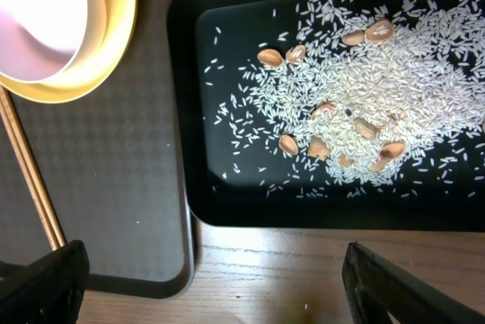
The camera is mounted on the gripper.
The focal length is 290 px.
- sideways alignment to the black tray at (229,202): right: 15 mm
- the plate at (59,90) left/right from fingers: left: 145 mm
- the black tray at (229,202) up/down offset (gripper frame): down: 78 mm
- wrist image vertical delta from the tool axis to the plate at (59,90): up: 18 mm
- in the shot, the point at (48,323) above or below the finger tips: below
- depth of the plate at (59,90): 273 mm
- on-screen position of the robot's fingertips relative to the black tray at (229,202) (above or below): below
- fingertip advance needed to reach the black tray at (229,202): 160 mm
